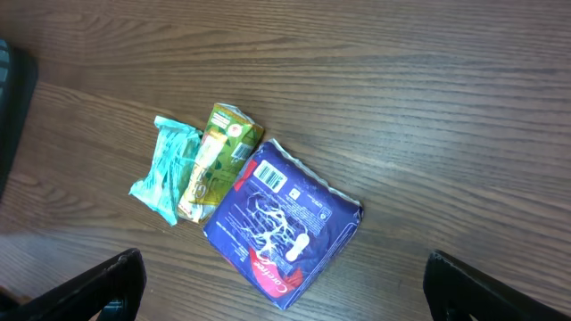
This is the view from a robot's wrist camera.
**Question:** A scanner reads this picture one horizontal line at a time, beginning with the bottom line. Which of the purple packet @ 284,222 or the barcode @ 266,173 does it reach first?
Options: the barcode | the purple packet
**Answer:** the purple packet

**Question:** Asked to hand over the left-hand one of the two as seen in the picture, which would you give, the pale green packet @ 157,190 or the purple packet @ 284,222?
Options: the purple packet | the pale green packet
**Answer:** the pale green packet

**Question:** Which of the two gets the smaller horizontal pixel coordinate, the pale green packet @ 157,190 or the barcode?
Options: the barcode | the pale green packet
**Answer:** the pale green packet

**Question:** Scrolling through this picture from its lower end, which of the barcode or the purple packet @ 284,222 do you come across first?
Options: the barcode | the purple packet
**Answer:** the purple packet

